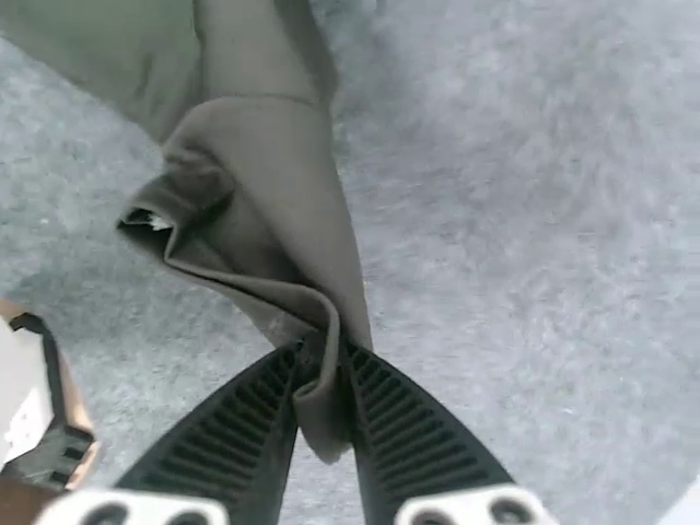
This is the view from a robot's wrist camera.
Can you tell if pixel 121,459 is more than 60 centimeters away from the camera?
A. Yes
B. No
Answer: B
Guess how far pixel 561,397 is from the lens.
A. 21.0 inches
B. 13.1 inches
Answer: B
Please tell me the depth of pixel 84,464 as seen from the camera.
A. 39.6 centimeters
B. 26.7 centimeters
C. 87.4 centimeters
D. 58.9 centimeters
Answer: B
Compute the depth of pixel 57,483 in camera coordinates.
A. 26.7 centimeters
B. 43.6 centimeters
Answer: A
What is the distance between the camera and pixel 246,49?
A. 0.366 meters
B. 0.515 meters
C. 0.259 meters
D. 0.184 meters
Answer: D
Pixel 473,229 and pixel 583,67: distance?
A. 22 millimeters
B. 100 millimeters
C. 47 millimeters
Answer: B
